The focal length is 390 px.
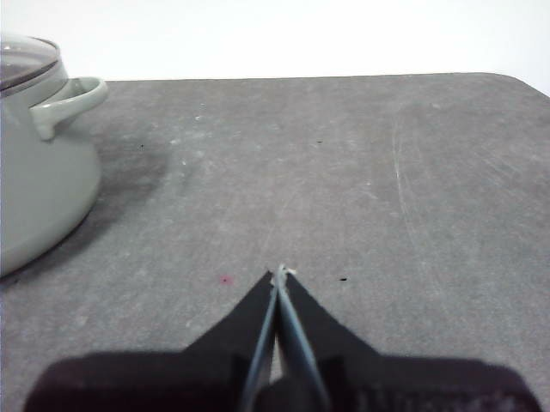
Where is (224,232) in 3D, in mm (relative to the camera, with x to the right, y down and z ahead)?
(-50, 24, 341)

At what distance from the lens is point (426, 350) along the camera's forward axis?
0.785 feet

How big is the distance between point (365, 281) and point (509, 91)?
52.1cm

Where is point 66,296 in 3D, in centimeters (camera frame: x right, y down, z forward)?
(-15.6, 6.7, 28.2)

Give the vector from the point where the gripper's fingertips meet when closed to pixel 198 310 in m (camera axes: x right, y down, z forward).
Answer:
(-0.057, 0.048, 0.136)

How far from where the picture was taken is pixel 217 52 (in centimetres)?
69.1

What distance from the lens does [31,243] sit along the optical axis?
0.284m

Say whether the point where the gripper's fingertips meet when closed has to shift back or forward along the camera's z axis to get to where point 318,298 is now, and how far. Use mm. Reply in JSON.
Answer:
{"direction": "forward", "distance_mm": 142}

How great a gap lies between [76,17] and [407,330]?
715 millimetres

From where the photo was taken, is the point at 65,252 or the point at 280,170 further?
the point at 280,170

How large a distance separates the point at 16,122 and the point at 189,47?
1.589ft

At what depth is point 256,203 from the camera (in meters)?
0.376

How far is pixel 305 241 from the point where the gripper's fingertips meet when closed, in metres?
0.196

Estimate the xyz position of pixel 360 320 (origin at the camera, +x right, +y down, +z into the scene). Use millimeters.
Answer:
(53, 78, 259)

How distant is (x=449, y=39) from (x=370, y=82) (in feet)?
0.501

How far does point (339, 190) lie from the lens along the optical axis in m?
0.393

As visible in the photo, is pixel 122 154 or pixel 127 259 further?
pixel 122 154

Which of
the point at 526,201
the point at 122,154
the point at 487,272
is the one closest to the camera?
the point at 487,272

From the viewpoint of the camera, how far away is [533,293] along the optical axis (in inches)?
10.84

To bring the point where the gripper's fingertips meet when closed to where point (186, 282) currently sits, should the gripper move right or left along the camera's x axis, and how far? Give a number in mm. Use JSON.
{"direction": "left", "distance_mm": 71}

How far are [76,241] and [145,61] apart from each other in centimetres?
47.2

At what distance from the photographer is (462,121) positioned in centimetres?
53.1

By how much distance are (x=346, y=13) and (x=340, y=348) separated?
2.230 feet

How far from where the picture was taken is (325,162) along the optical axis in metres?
0.445

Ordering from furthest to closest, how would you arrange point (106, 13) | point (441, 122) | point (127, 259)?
point (106, 13)
point (441, 122)
point (127, 259)

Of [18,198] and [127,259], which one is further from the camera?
[127,259]

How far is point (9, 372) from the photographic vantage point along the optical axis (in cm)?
23.1
